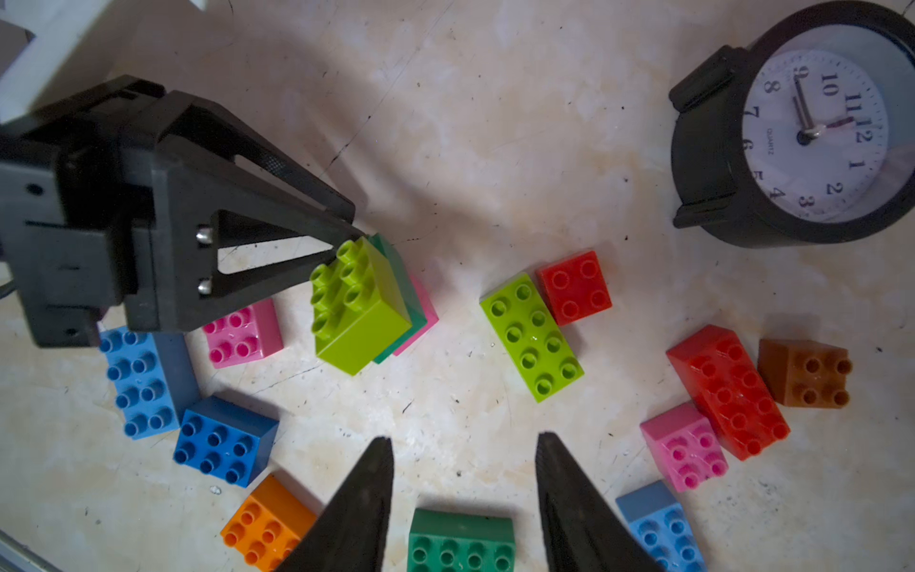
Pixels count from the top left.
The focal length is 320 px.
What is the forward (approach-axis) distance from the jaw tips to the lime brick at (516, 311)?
9.3 centimetres.
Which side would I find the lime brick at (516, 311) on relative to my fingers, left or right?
My answer: right.
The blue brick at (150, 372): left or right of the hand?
Left, I think.
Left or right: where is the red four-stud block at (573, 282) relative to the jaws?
right
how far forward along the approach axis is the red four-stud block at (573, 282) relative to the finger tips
9.9 centimetres ahead.
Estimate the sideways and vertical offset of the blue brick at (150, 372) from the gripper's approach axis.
Move the gripper 18.5 centimetres to the left and 4.2 centimetres down.
